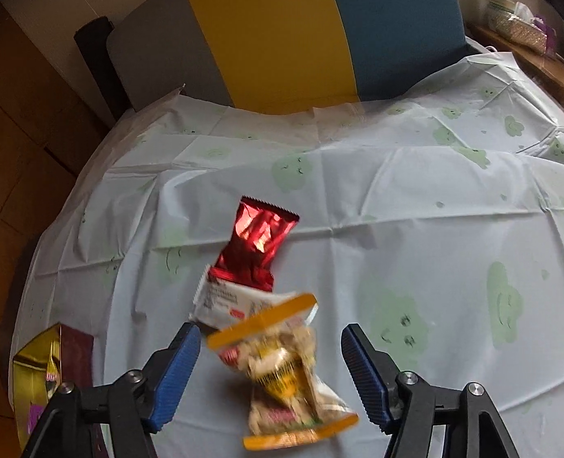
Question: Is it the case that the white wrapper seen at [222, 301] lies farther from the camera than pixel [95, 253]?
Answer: nope

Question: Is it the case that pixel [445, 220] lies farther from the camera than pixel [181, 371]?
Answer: yep

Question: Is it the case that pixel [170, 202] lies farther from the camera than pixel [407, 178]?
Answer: yep

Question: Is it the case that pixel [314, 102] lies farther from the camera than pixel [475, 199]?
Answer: yep

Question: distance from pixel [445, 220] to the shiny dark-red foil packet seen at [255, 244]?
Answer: 16.7 centimetres

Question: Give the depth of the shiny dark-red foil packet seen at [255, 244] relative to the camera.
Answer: 20.1 centimetres

